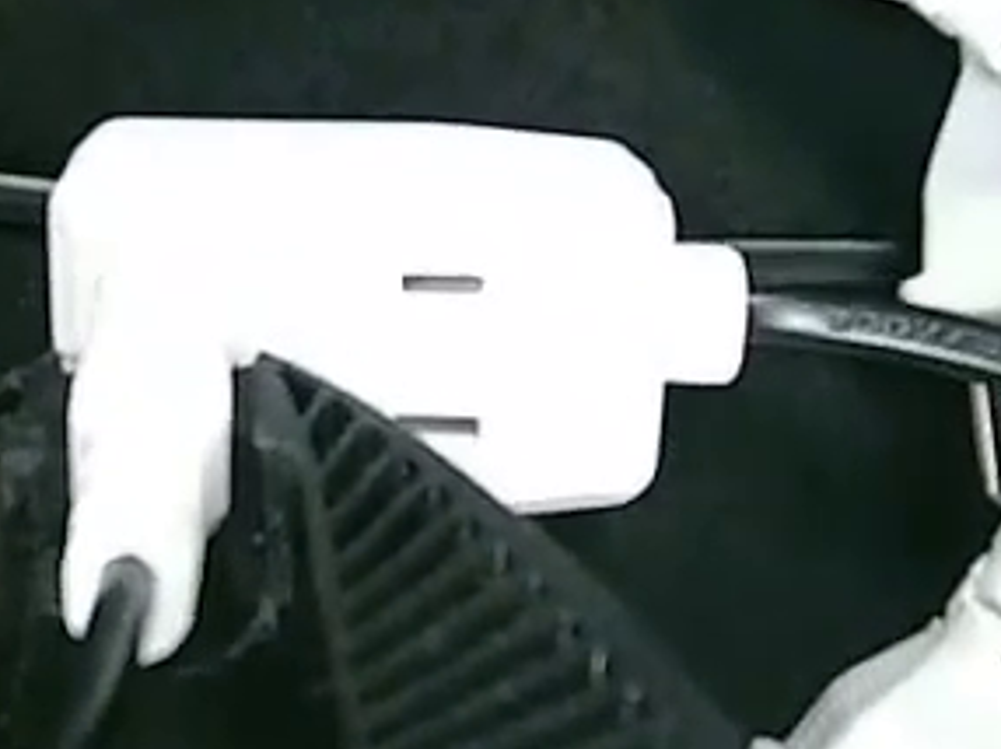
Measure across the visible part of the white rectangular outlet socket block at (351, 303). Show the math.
Actual size ≈ 5.5 cm
Opposite edges: (53, 274), (743, 343)
Apparent size = √((743 − 53)² + (343 − 274)²) = 693 px
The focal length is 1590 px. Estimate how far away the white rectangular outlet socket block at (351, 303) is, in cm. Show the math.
Distance = focal length × actual size / apparent size = 1590 × 5.5 / 693 = 12.6 cm
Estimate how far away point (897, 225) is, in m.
0.14
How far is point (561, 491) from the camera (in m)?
0.13
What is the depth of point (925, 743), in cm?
13.3
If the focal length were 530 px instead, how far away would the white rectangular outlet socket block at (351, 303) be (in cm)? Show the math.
Distance = focal length × actual size / apparent size = 530 × 5.5 / 693 = 4.2 cm
